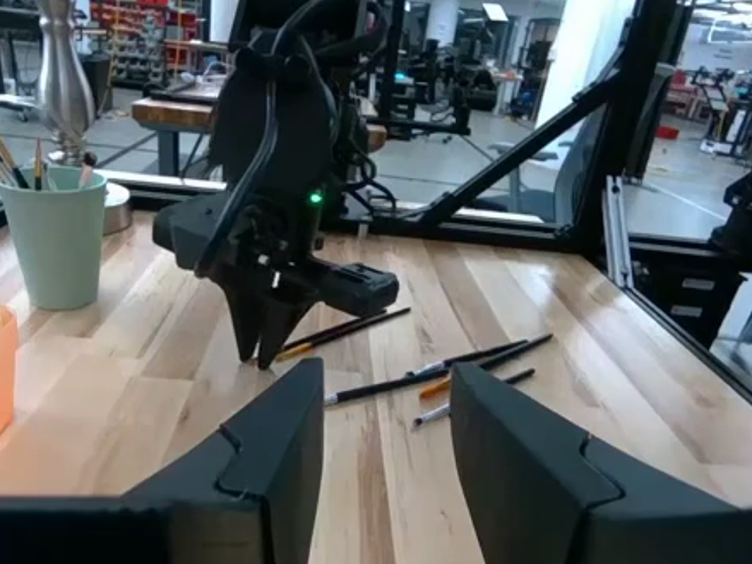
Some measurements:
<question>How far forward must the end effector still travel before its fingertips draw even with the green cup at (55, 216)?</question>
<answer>334 mm</answer>
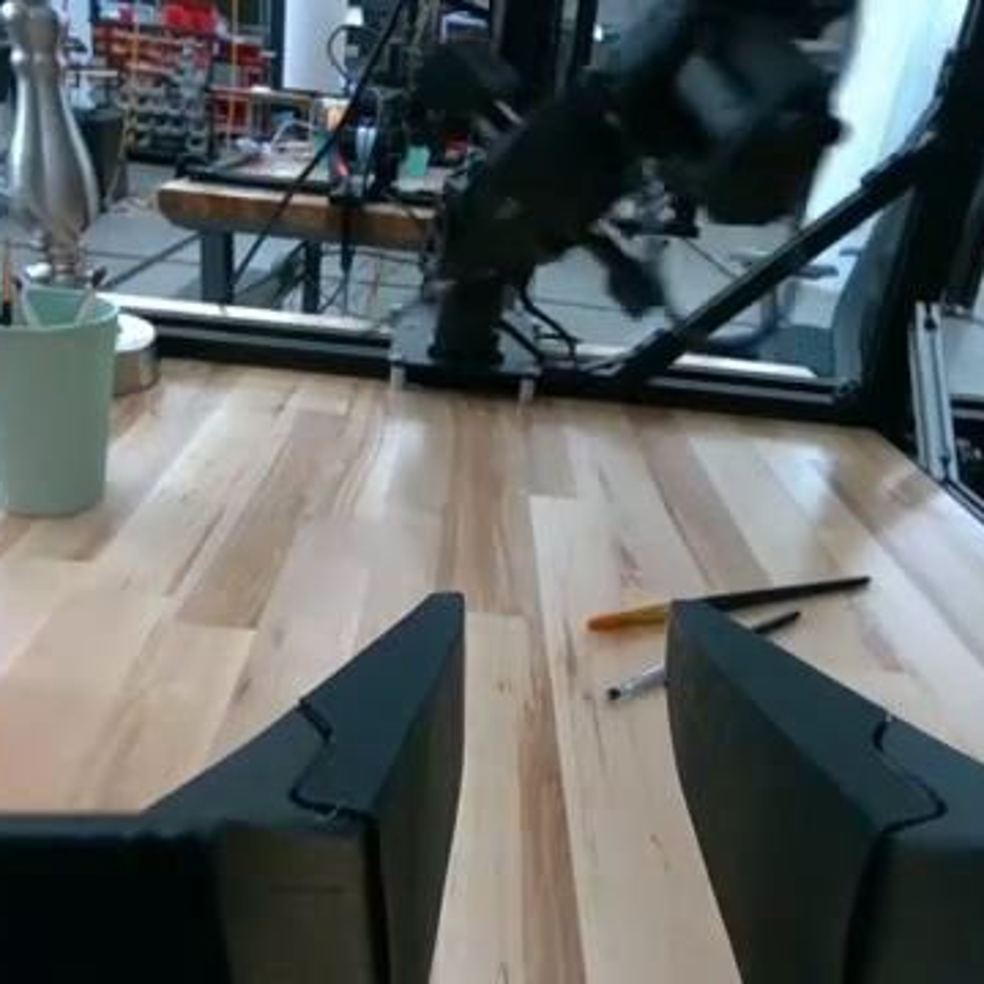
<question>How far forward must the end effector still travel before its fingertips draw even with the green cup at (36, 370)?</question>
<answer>334 mm</answer>
